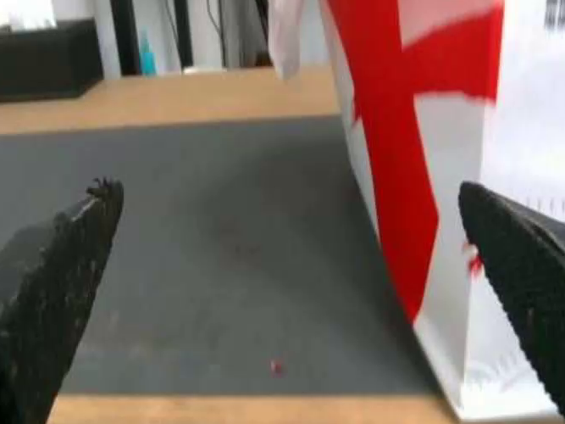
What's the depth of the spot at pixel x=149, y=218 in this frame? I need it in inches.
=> 16.6 inches
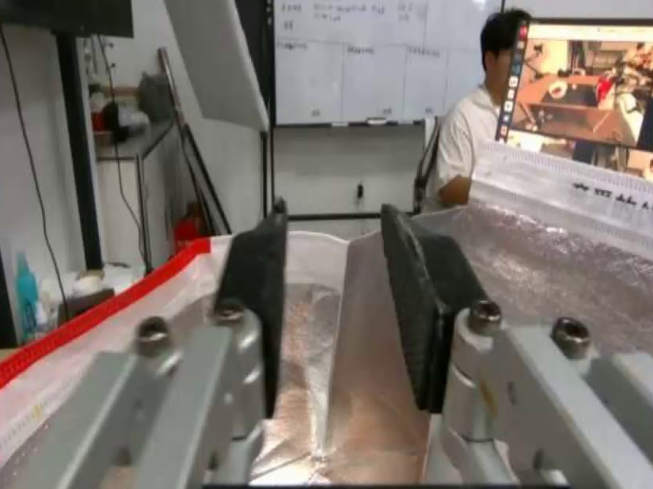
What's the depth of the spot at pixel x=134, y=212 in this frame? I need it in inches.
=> 66.5 inches
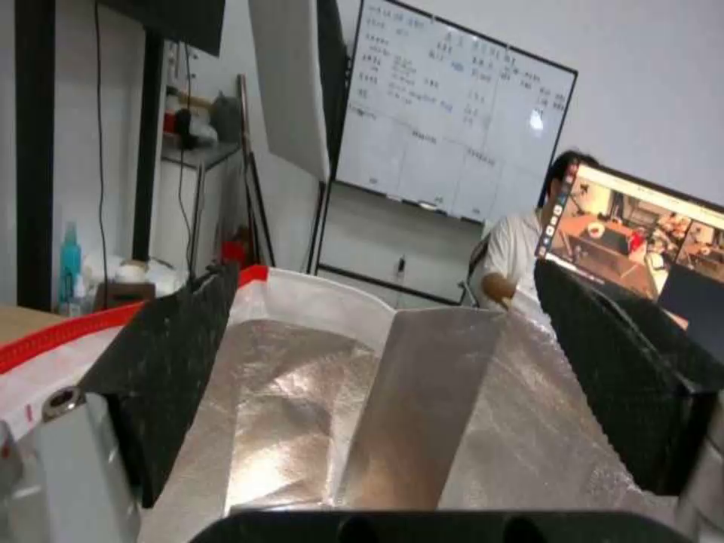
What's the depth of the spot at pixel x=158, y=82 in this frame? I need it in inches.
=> 46.5 inches
